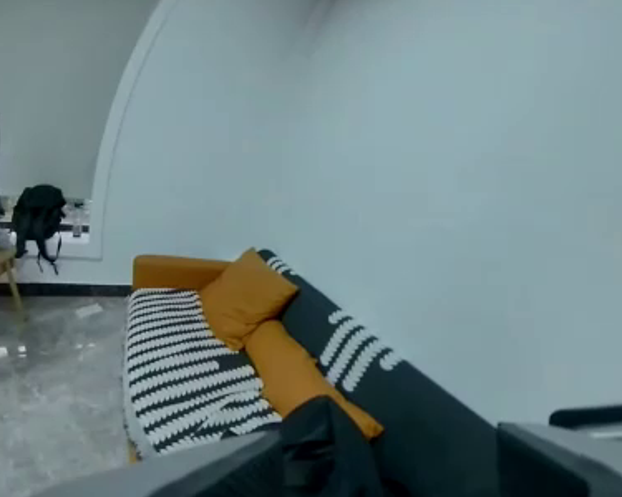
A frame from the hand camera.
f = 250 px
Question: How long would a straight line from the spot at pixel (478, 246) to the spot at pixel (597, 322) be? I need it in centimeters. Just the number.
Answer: 32.9

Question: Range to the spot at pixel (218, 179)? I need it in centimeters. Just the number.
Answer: 194.1

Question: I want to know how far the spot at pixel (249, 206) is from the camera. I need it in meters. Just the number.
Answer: 1.911

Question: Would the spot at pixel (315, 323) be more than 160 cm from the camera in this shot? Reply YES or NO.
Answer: NO

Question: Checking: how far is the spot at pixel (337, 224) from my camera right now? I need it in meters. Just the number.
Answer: 1.019

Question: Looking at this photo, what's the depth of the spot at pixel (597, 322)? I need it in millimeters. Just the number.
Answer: 269

